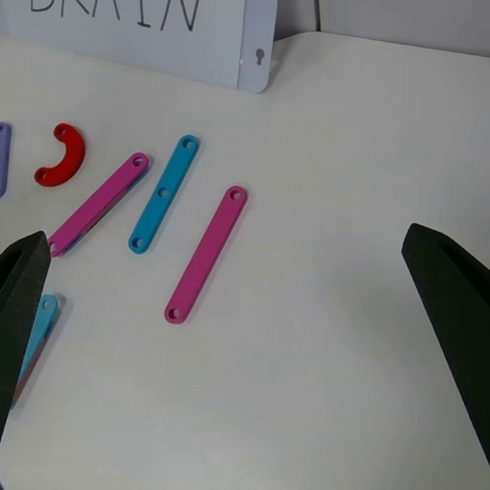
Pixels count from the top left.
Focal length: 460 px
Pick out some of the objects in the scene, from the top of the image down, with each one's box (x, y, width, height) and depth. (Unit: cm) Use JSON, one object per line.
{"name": "red curved plastic piece", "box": [35, 123, 50, 64], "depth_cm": 46.6}
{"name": "blue plastic strip", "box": [128, 134, 72, 120], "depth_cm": 41.4}
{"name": "magenta plastic strip", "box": [48, 153, 101, 104], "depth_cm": 43.2}
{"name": "magenta plastic strip", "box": [164, 186, 84, 138], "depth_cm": 39.5}
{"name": "blue plastic strip", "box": [18, 294, 41, 92], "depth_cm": 42.0}

